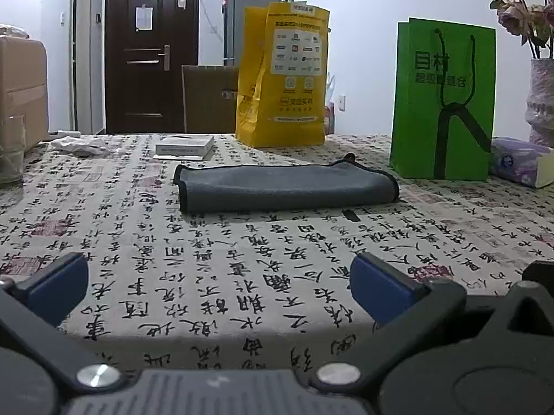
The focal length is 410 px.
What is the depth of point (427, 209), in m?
0.491
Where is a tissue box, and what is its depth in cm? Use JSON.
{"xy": [523, 162], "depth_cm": 57.5}
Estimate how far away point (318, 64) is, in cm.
84.1
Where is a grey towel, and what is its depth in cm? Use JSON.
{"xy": [343, 184], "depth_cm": 52.8}
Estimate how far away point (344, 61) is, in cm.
223.2
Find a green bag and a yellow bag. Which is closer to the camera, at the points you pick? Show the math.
Green bag: pixel (443, 108), depth ≈ 61.0 cm
Yellow bag: pixel (281, 77), depth ≈ 82.1 cm
Comparison: 61.0 < 82.1
Closer to the camera: green bag
